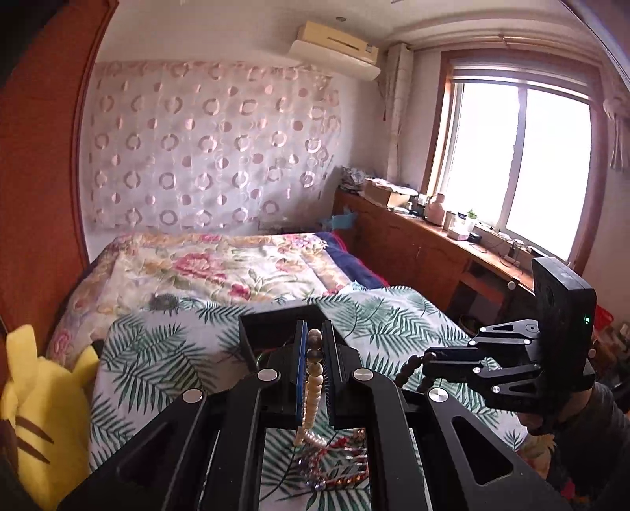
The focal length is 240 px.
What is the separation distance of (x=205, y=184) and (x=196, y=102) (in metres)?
0.72

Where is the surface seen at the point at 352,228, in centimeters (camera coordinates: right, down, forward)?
(33.2, -34.1, 207.3)

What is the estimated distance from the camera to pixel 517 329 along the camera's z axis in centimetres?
18.2

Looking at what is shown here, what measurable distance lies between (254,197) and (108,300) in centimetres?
161.5

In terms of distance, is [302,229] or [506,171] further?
[302,229]

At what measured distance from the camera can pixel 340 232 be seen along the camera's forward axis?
6.640ft

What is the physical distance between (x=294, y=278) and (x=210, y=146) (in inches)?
54.71

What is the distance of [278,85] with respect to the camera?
1618 mm

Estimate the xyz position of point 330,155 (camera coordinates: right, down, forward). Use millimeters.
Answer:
(158, -1073, 2143)

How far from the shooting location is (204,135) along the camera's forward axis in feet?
5.22

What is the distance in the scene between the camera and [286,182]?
209.7 centimetres

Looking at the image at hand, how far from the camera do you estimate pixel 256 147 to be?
72.36 inches

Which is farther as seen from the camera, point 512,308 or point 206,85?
point 206,85

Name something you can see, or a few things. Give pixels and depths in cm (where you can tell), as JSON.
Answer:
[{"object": "bracelet", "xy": [409, 365]}, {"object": "yellow plush toy", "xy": [43, 397]}, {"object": "wooden desk", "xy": [433, 244], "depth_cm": 144.2}, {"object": "white pearl necklace", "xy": [312, 393]}]

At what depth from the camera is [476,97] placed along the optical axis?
132.5 centimetres

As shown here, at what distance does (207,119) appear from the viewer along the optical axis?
153.4 cm

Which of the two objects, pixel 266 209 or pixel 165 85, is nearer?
pixel 165 85
